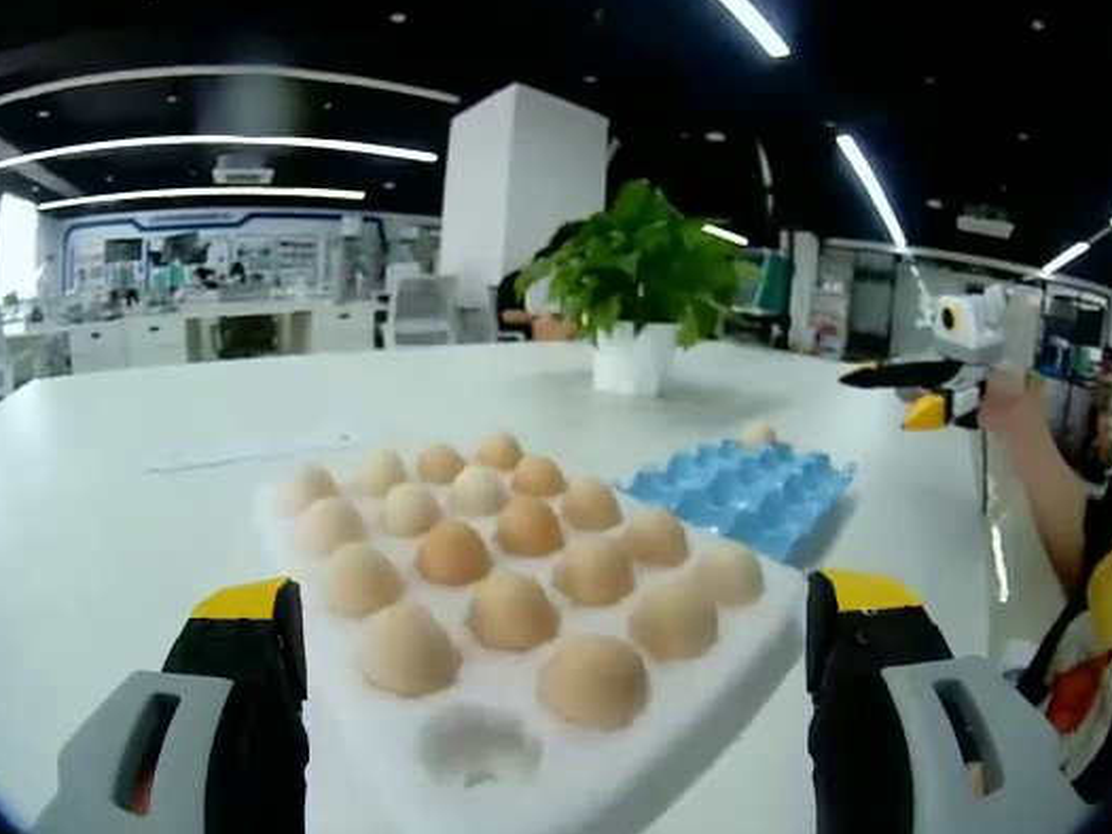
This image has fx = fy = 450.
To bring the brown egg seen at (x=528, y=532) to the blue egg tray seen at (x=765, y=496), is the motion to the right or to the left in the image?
right
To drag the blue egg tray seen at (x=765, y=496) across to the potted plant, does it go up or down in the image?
up
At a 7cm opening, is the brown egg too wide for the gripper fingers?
no
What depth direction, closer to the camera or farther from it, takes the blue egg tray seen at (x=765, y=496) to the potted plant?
farther
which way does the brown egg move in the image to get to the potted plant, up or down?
up
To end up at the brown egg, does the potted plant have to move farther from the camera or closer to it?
closer
